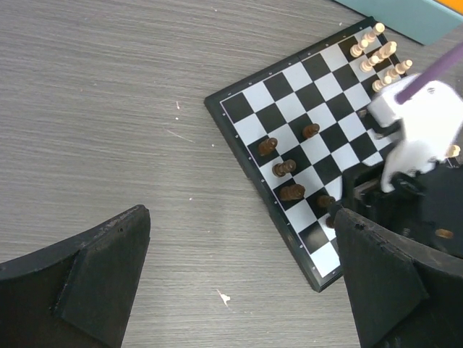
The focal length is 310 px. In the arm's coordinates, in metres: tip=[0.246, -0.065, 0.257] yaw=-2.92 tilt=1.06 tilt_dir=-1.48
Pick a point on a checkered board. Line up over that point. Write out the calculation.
Checkered board: pixel (313, 88)
Spot straight below the gripper: (199, 224)
Error right in the picture: about 0.145 m
Error up in the picture: about 0.180 m
Picture right, in the arm's axes = (cos(yaw), sin(yaw)) = (cos(-2.92), sin(-2.92)) = (-0.976, -0.220)
Picture up, in the arm's axes = (-sin(yaw), cos(yaw)) = (0.220, -0.976)
Move = error right * picture right + error up * picture up = 0.145 * (-0.976, -0.220) + 0.180 * (0.220, -0.976) = (-0.102, -0.208) m
New position = tip + move = (0.246, -0.065) + (-0.102, -0.208) = (0.144, -0.273) m
Distance to move = sqrt((-0.102)^2 + (-0.208)^2) = 0.232 m
Lined up already (within 0.02 m)? 0.232 >= 0.02, so no
